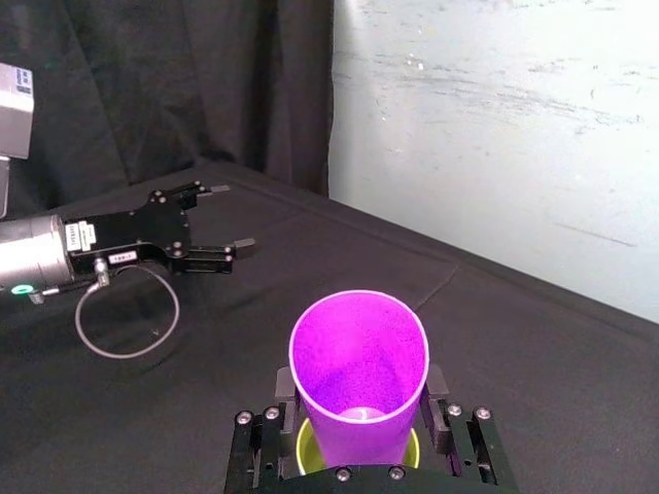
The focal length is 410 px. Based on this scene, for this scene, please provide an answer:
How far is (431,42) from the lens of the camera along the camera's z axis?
737 mm

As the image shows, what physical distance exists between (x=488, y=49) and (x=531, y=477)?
64.3cm

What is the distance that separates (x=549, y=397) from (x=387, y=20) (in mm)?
729

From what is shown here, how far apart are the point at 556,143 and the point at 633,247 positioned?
0.20 m

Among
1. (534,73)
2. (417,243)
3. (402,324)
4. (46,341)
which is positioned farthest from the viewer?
(534,73)

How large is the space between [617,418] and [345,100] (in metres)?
0.81

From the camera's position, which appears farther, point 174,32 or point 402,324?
point 174,32

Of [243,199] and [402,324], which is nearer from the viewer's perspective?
[402,324]

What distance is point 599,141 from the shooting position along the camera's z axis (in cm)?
61.1

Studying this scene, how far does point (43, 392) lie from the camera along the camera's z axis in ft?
1.17

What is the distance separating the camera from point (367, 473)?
11.8cm

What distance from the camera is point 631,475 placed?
0.29m

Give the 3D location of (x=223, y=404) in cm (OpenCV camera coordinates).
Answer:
(-9.4, 12.9, 34.5)

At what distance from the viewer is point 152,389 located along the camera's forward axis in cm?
35.8

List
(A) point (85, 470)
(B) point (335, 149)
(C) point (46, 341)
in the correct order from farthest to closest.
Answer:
(B) point (335, 149), (C) point (46, 341), (A) point (85, 470)

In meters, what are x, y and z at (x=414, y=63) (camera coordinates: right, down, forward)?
(0.156, -0.368, 0.779)

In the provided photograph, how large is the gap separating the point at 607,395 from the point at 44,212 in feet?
2.69

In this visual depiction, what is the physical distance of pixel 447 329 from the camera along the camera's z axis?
0.42 m

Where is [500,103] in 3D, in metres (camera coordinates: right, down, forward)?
(0.287, -0.258, 0.692)

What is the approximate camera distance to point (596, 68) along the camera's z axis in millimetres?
579

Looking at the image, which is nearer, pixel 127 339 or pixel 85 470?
pixel 85 470

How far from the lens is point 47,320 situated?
0.44 meters

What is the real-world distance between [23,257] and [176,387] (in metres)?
0.16
